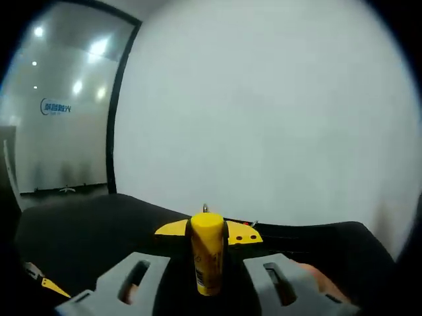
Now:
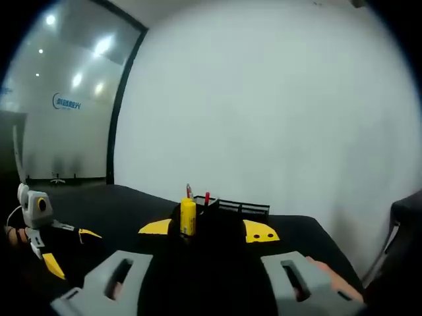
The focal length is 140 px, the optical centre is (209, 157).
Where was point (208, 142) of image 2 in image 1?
[225, 133]
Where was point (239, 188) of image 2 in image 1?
[274, 194]
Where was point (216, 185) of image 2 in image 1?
[241, 191]
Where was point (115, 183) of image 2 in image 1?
[118, 191]
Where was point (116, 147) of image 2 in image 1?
[115, 151]
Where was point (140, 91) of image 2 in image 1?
[136, 84]
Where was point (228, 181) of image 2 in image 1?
[258, 185]
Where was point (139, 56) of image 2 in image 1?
[134, 49]
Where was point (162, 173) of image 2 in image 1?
[168, 179]
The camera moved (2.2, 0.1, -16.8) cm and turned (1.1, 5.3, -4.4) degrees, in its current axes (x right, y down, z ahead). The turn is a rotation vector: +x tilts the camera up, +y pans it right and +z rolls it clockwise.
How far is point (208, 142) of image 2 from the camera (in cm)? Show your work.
Match in image 1: (225, 133)
Lens distortion: small
Corrected for the turn = (225, 133) rotated by (-1.1, -5.3, 4.4) degrees = (214, 137)
Parallax in x = 214 - 208 = 6 px, too small to triangulate
Depth by eye: about 60.4 cm
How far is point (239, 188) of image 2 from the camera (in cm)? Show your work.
Match in image 1: (274, 194)
Lens distortion: too large to triangulate
Depth by eye: about 54.8 cm
